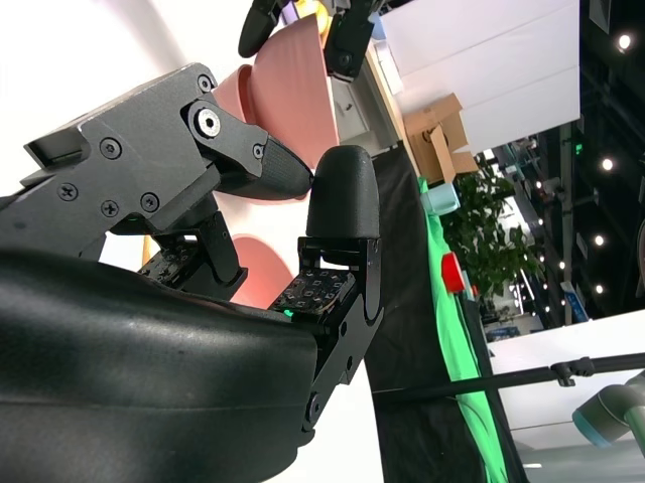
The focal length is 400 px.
**Question:** Estimate depth: the point at (625, 233).
A: 4.38 metres
B: 7.05 metres
**Answer:** A

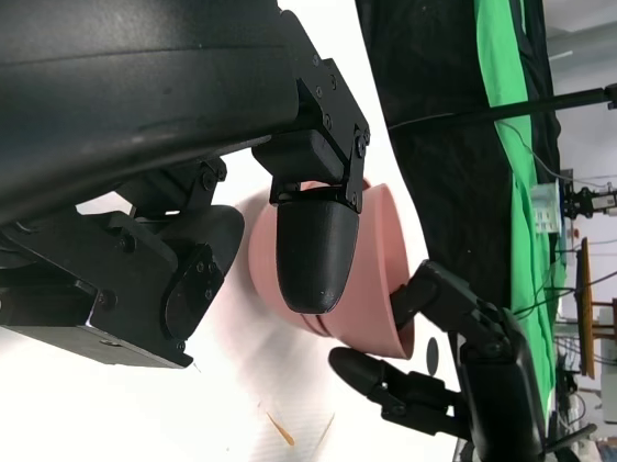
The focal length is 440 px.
**Question:** Estimate depth: the point at (278, 29).
A: 0.05 metres
B: 0.09 metres
C: 0.01 metres
D: 0.03 metres
**Answer:** B

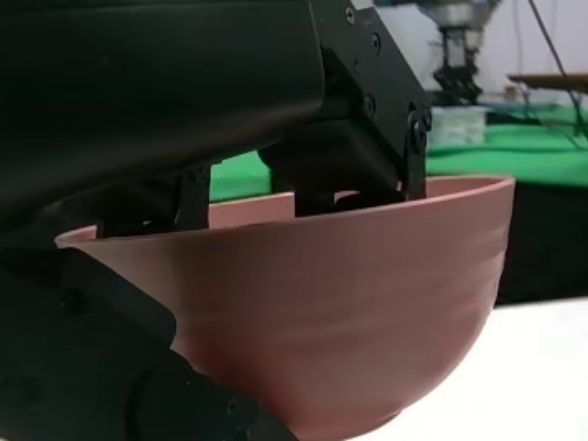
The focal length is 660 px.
**Question:** Estimate depth: the held bowl at (330, 300).
A: 0.06 metres
B: 0.12 metres
C: 0.08 metres
D: 0.04 metres
**Answer:** B

